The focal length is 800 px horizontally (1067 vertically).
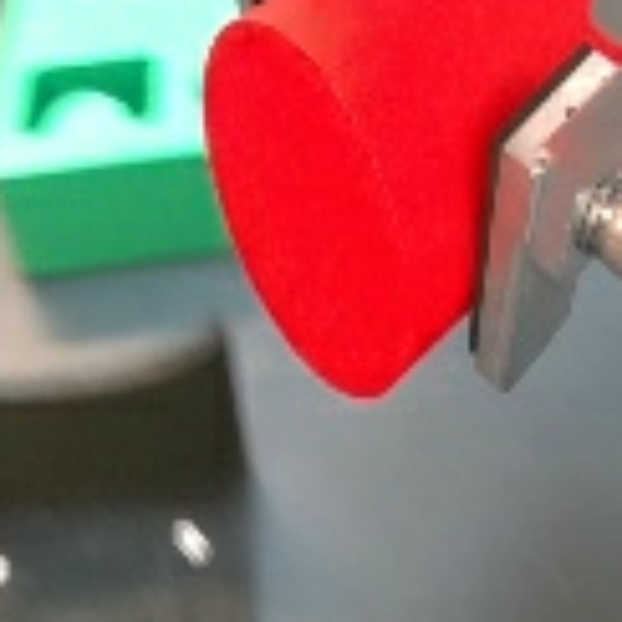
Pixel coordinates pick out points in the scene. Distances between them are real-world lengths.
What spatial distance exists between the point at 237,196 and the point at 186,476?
17.9 centimetres

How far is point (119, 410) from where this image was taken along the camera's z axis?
0.960ft

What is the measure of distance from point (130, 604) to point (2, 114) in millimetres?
185

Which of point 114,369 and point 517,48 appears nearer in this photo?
point 517,48

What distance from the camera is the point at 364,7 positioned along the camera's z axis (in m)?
0.13

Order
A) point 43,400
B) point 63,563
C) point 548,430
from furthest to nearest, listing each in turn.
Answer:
1. point 548,430
2. point 63,563
3. point 43,400

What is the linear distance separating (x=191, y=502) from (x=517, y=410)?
140 mm

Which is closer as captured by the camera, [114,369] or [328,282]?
[328,282]

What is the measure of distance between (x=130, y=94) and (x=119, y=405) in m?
0.16

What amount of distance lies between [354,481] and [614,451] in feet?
0.36

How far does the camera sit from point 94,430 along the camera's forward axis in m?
0.30

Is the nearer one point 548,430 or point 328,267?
point 328,267

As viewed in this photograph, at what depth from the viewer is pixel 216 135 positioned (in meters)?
0.15

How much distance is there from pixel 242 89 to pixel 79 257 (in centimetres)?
26.4

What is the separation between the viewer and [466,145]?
12.8cm

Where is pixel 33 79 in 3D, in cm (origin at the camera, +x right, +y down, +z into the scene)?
(-13.2, -8.2, 39.2)

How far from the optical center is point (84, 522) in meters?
0.32

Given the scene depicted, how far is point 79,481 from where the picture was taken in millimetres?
315

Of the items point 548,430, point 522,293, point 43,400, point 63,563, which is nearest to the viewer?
point 522,293

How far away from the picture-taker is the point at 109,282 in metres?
0.39

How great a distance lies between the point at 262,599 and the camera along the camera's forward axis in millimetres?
301

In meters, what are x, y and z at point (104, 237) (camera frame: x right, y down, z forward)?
(-0.096, -0.025, 0.380)

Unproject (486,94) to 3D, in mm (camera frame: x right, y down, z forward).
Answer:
(29, -26, 130)
